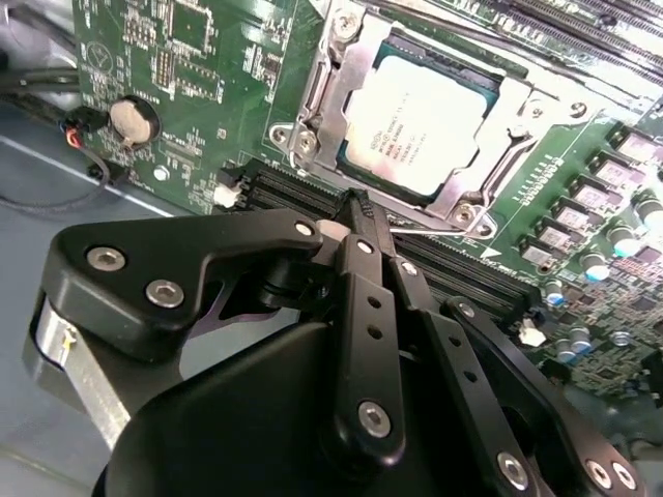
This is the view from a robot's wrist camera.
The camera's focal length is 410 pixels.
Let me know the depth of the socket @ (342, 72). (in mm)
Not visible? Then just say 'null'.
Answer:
144
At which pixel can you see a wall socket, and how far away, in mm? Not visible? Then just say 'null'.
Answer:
null
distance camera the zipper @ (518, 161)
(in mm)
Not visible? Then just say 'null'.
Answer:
null
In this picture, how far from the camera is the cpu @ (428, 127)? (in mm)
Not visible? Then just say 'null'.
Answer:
146
